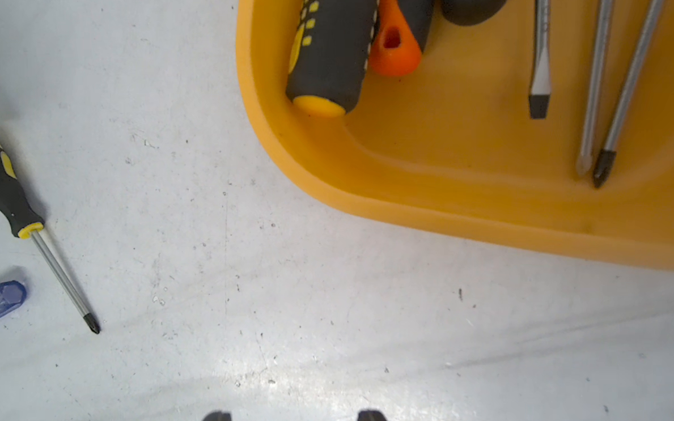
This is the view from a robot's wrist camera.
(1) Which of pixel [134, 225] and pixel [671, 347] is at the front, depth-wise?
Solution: Pixel [671, 347]
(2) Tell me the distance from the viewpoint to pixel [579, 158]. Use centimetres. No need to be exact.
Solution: Roughly 15 cm
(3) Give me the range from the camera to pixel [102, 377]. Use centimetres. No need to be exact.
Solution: Roughly 22 cm
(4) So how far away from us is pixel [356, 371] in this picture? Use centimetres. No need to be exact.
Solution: Roughly 18 cm
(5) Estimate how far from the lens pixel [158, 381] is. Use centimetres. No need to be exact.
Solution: Roughly 21 cm
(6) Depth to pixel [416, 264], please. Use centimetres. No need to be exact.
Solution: Roughly 17 cm
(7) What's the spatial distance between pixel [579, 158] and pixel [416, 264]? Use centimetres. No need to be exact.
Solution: Roughly 7 cm
